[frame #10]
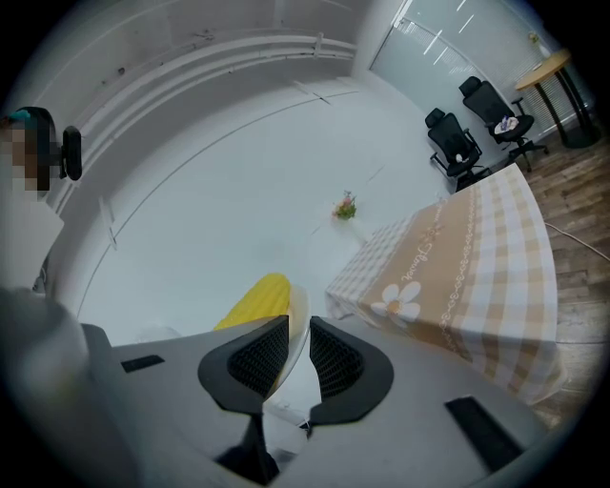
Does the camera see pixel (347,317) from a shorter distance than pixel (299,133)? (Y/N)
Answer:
Y
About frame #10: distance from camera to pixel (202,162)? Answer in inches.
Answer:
35.5in
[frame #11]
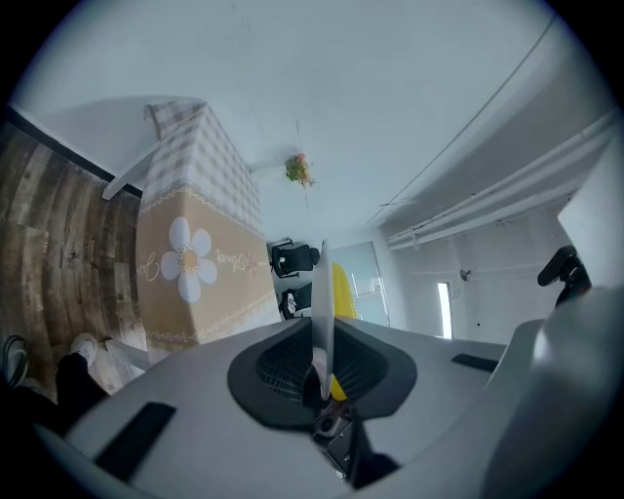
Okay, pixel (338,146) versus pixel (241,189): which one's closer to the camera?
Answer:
pixel (241,189)
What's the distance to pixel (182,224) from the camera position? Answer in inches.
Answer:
9.8in
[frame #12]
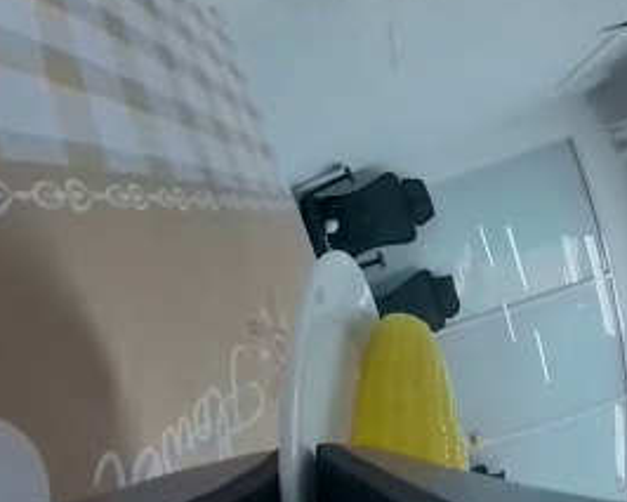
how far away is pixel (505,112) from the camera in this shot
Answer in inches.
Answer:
84.4in
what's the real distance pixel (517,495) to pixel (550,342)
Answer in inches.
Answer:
123.0in
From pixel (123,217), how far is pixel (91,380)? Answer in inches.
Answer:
4.2in
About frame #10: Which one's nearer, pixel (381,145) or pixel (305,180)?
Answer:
pixel (305,180)
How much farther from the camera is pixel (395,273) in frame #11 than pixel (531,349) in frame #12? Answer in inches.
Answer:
21.3in
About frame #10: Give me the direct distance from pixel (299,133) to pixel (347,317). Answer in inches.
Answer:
58.8in
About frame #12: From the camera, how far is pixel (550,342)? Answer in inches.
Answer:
98.2in
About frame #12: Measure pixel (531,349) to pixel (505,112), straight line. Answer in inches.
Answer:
71.1in
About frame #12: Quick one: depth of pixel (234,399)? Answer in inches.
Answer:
9.8in
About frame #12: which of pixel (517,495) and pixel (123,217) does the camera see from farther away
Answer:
pixel (123,217)
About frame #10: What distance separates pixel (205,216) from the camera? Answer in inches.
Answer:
33.0in
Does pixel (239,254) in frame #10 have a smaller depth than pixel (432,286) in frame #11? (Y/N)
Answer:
Y
